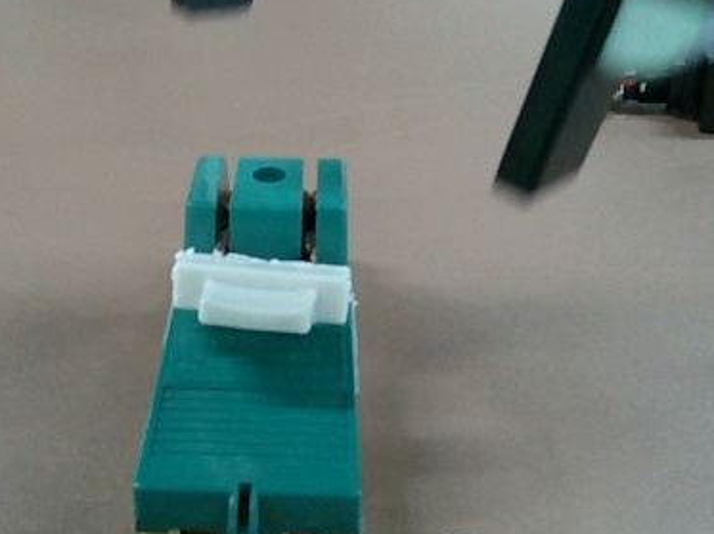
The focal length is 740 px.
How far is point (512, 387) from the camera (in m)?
0.199
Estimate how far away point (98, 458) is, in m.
0.180
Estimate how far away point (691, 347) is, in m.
0.212
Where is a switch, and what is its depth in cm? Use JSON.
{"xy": [251, 427], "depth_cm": 14.9}
